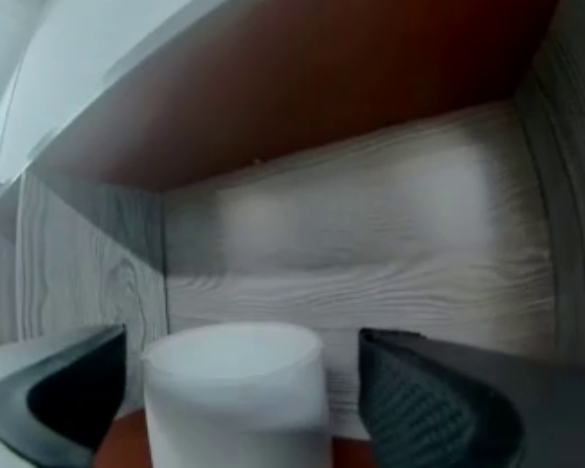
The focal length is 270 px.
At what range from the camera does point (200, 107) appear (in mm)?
129

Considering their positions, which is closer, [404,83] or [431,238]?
[404,83]

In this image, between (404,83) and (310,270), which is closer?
(404,83)

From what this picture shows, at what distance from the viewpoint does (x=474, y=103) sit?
5.99 inches

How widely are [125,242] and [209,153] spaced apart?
0.362 feet

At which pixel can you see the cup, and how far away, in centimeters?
(238, 436), 9.0 centimeters

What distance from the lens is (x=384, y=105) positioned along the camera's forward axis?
15.0 cm

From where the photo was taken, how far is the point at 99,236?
7.23 inches

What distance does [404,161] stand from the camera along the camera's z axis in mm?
176

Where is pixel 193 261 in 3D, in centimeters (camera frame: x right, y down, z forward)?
(-8.9, 2.7, 23.7)

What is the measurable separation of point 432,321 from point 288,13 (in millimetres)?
185

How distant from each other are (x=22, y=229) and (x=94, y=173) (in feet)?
0.229

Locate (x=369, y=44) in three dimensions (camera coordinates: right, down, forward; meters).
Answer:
(0.037, -0.080, 0.101)

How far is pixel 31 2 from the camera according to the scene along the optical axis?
2.976ft

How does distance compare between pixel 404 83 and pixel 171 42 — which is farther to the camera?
pixel 404 83

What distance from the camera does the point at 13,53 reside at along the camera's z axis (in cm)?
117.4

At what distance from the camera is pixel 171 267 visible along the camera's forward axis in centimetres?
24.3

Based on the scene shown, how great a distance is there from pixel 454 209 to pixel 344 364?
0.413ft
